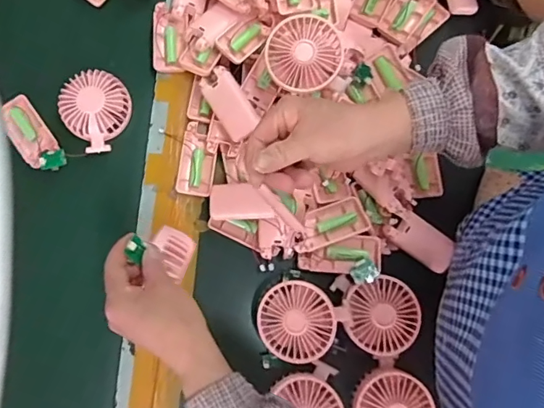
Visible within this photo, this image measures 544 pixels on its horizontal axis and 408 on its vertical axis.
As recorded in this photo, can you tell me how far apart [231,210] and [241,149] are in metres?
0.079

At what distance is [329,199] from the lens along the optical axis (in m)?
0.592

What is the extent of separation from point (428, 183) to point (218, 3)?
357 millimetres

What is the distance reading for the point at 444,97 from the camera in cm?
37.0

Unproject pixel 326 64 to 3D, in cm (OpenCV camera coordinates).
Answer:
(6.1, -15.9, 53.5)

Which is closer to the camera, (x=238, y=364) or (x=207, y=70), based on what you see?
(x=207, y=70)

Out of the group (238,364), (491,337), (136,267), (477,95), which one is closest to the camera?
(491,337)

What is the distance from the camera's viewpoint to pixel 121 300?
385 mm

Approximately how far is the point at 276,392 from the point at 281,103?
335 mm

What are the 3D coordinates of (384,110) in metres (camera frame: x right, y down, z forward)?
(0.088, -0.076, 0.384)

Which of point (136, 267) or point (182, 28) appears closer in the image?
point (136, 267)

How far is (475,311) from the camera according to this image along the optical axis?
1.425 feet

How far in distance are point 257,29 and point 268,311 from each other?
34.8 centimetres

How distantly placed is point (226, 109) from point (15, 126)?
0.909ft

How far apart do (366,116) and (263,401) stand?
0.776 feet

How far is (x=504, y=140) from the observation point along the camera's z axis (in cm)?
39.3

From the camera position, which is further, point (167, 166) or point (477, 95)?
point (167, 166)

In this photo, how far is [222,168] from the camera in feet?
2.038

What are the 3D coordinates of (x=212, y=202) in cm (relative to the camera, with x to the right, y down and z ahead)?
(-7.5, -0.3, 59.2)

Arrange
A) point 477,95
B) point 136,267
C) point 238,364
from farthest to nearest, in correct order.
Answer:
point 238,364
point 136,267
point 477,95

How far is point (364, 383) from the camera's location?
586 mm

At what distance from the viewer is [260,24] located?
0.594m

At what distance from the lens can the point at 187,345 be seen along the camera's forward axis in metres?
0.381
